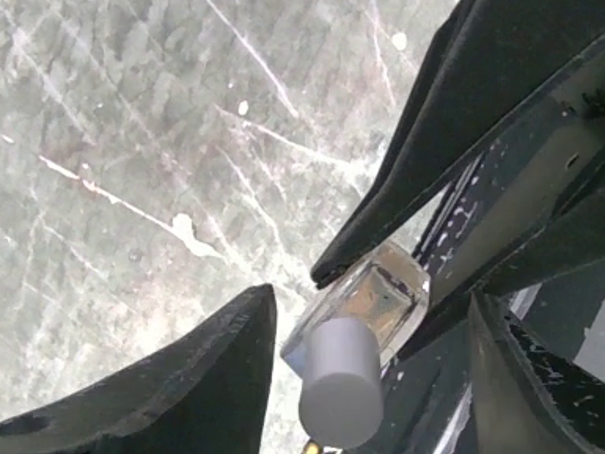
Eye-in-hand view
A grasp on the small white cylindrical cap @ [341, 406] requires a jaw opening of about 14 millimeters.
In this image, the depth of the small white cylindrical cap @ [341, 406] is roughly 122 millimeters.
